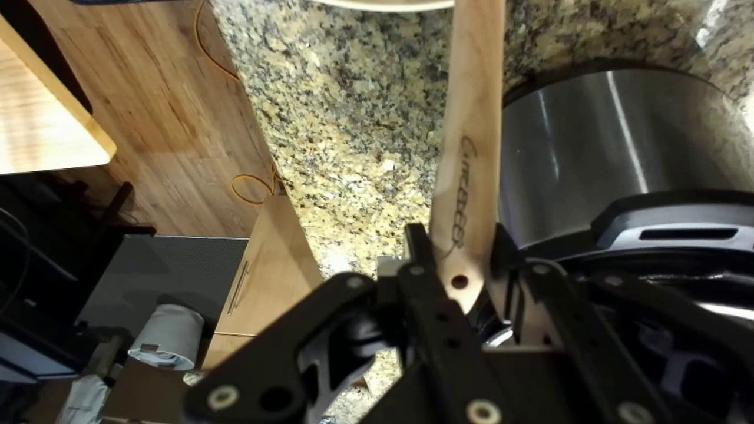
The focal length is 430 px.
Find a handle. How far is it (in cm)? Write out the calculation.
Pixel: (467, 184)
Edges: (442, 152), (499, 157)
Apparent size = √((499 - 442)² + (157 - 152)²) = 57 px
True size ≈ 1.9 cm
Depth = focal length × true size / apparent size = 430 × 1.9 / 57 = 14.3 cm
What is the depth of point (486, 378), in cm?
7.6
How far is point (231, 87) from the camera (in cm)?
151.7
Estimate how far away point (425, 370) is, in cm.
8.8
